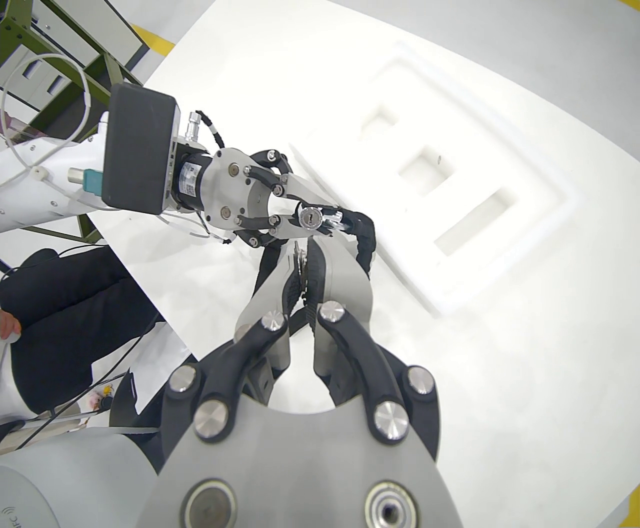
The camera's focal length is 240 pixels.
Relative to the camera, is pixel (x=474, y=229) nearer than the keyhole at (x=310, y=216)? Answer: No
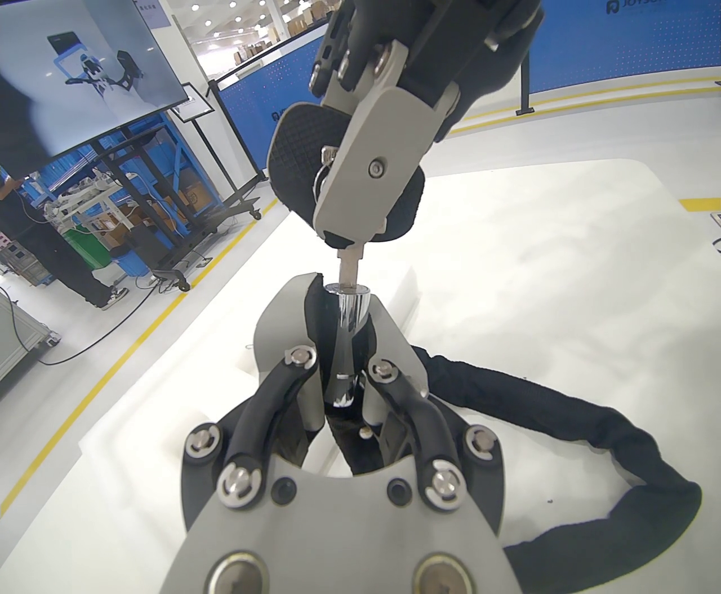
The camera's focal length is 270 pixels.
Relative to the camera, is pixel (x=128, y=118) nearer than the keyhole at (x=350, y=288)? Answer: No
